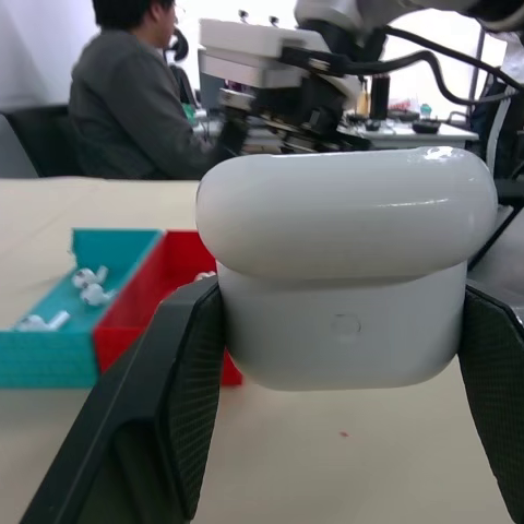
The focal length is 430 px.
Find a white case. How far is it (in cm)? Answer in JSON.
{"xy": [344, 274], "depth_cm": 7.7}
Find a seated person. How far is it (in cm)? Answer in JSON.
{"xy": [131, 104], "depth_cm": 96.5}
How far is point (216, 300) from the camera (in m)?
0.09
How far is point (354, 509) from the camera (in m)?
0.18
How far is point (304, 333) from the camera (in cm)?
8.5
